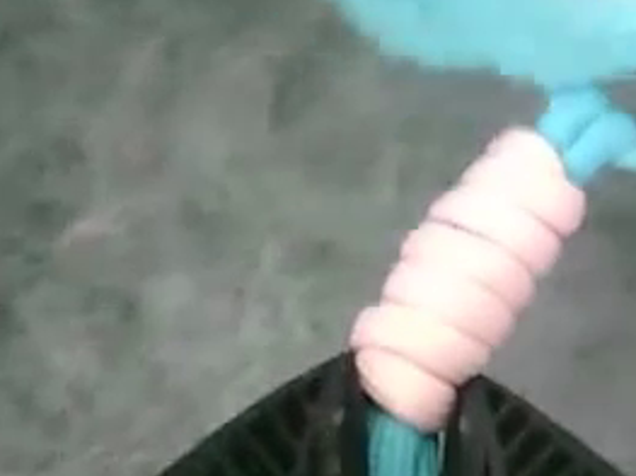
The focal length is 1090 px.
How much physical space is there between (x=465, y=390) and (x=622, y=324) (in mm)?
78

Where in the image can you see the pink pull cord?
(470,266)

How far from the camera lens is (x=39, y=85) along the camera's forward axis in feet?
0.622

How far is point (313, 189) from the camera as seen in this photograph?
0.633 feet

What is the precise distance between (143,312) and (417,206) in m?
0.052

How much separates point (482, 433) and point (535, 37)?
8.4cm

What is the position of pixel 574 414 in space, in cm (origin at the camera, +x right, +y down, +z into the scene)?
(4.9, 3.4, 20.3)

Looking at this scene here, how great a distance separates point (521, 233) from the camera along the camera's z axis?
133 millimetres

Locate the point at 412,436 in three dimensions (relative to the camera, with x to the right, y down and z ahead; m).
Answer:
(0.011, 0.024, 0.131)

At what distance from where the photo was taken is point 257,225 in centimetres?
19.5

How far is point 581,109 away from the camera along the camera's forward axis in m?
0.140

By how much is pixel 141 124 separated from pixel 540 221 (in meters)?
0.082

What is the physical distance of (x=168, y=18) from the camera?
7.30 inches

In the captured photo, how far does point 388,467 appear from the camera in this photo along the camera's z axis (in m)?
0.130

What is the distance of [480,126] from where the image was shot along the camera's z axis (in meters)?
0.188
